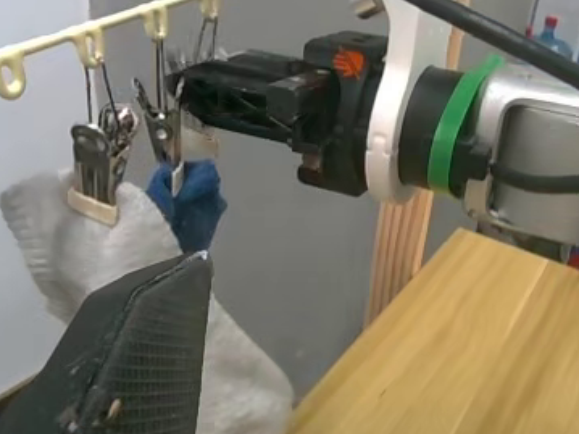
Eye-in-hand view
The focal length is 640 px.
How far away does the spot at (155, 115) sit from the point where this was shot? Answer in m. Round it. Answer in a sentence.

The camera sees the spot at (155, 115) at a depth of 0.28 meters.

Compute the depth of the spot at (170, 83) in camera coordinates. Answer in m. Round it. Answer in a sentence.

The spot at (170, 83) lies at roughly 0.27 meters from the camera.

Which sits further from the lens, the spot at (392, 45) or the spot at (423, 317)? Answer in a sentence.

Looking at the spot at (423, 317) and the spot at (392, 45), the one further back is the spot at (423, 317).

